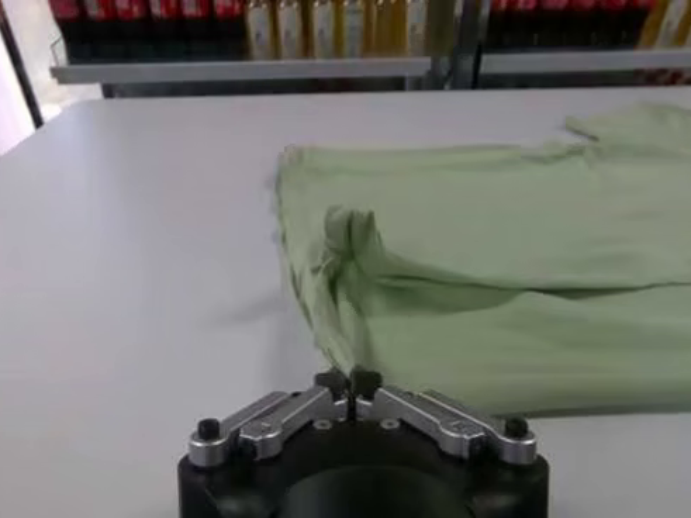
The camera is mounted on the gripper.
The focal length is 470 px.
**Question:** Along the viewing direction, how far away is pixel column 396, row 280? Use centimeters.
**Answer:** 29.1 cm

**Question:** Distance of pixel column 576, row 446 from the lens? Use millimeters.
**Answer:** 218 mm

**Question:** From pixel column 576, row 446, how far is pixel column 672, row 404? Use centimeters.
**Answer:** 6.0 cm

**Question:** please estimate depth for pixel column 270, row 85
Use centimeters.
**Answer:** 128.5 cm

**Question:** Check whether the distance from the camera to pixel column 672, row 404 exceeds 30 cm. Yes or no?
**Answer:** no

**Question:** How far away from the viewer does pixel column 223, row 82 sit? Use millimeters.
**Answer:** 1269 mm

